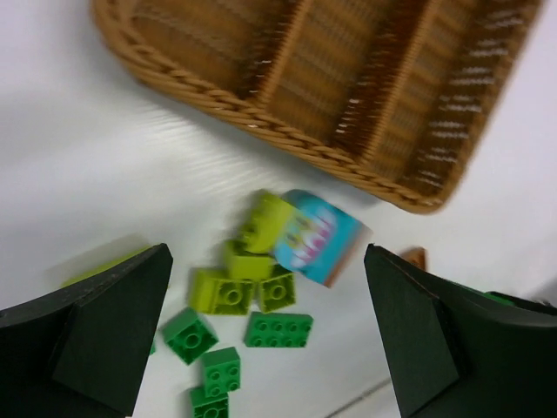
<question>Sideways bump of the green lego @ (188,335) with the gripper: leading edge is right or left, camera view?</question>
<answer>left</answer>
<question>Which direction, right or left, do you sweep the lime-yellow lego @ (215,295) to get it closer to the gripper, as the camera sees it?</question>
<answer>right</answer>
